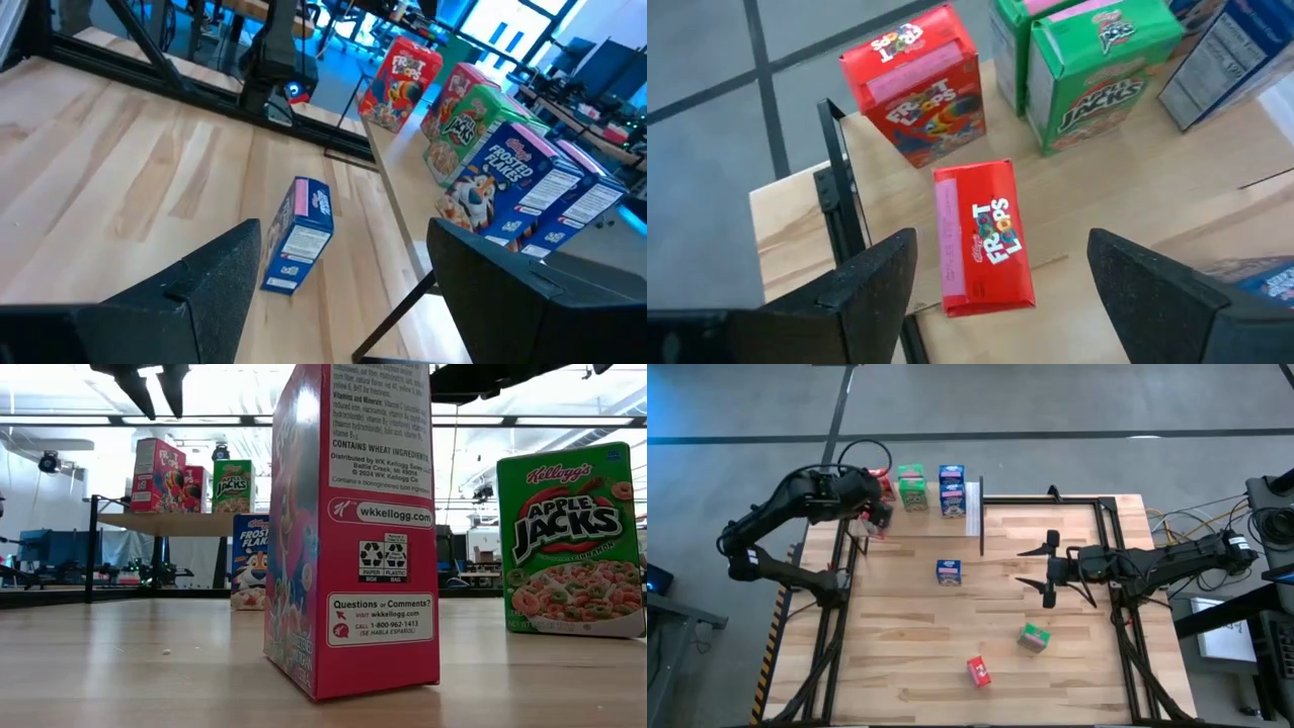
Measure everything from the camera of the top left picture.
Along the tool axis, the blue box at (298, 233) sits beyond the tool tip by 18.7 cm.
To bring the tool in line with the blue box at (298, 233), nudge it left.
